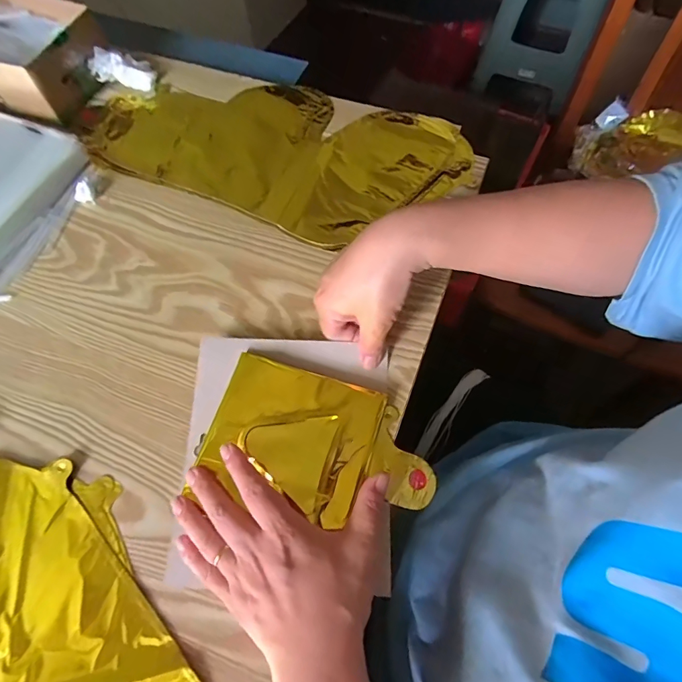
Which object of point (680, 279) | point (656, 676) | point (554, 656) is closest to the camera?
point (656, 676)

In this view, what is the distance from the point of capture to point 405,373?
1.200ft

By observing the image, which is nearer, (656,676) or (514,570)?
(656,676)

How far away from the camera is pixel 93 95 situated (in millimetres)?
539

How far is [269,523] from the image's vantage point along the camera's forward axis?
0.280 meters

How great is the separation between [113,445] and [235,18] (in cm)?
171.8

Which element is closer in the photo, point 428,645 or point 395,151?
point 428,645

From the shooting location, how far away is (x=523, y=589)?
253 millimetres

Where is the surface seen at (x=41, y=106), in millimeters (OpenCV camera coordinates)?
(-358, -280, 500)

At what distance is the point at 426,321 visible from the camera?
385 millimetres

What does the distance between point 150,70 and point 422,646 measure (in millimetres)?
714

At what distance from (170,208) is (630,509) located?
0.471 metres

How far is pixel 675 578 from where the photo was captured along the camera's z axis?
6.46 inches

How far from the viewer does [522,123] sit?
2.801ft

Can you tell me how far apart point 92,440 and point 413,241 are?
12.05 inches

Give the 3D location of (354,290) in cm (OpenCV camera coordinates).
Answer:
(1.0, -3.7, 30.9)

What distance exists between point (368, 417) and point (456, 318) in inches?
16.34

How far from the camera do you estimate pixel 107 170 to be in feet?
1.582

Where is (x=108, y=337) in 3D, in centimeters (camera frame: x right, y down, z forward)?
(-21.8, -0.3, 39.2)

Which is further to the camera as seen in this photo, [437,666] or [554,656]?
[437,666]

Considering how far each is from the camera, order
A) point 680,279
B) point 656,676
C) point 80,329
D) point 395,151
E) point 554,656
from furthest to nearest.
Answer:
point 395,151, point 80,329, point 680,279, point 554,656, point 656,676

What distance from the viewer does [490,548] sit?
0.317 metres

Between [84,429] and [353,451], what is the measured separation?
229 millimetres
